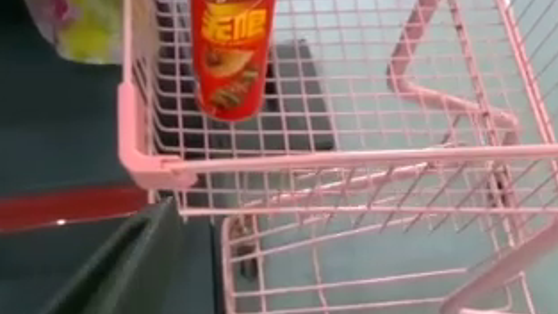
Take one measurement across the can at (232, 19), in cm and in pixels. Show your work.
True size ~ 6.4 cm
Edge pixels: (191, 19), (273, 19)
Size in pixels = 273 - 191 = 82 px
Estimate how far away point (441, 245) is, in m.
1.17
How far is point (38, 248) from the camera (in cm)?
102.4
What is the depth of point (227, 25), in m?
0.45
